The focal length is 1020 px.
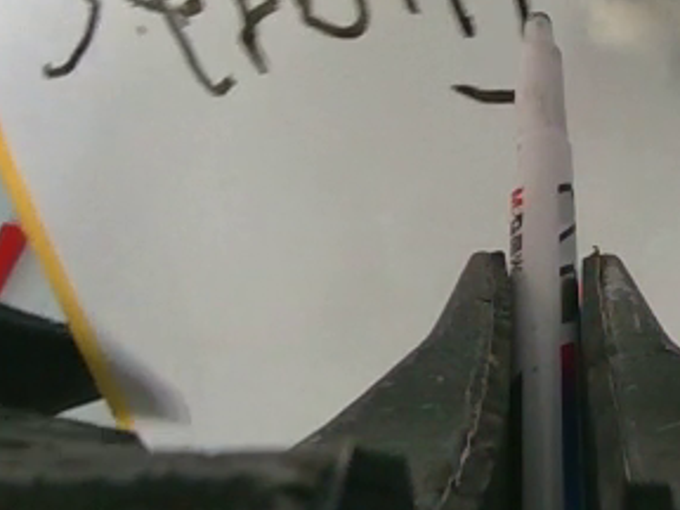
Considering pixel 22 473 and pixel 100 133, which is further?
pixel 100 133

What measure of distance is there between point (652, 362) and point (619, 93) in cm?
11.6

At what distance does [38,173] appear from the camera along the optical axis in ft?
0.935

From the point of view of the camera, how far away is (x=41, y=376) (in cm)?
34.5

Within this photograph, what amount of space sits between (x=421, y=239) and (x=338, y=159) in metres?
0.027

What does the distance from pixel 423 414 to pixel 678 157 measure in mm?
133

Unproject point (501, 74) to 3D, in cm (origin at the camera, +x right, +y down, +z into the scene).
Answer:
(3.4, -3.8, 21.0)

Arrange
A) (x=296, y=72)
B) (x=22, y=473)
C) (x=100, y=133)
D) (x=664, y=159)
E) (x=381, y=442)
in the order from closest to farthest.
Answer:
1. (x=22, y=473)
2. (x=381, y=442)
3. (x=664, y=159)
4. (x=296, y=72)
5. (x=100, y=133)

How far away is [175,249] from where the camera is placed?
28.2cm

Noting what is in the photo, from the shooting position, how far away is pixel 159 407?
326 mm

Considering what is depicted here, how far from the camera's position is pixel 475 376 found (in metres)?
0.096

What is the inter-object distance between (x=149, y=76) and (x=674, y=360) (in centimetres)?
17.9

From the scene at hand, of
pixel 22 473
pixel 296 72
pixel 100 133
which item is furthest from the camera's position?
pixel 100 133

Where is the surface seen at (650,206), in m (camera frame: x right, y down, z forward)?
(0.067, -0.010, 0.212)

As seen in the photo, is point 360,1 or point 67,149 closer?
point 360,1

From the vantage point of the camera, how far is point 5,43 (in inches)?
10.32

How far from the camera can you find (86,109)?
264 millimetres

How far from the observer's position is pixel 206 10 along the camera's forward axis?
0.762 feet

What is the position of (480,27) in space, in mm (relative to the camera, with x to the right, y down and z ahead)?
(29, -47, 205)

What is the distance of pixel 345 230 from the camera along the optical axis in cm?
25.3

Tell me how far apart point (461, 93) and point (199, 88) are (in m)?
0.065

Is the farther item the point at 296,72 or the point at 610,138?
the point at 296,72
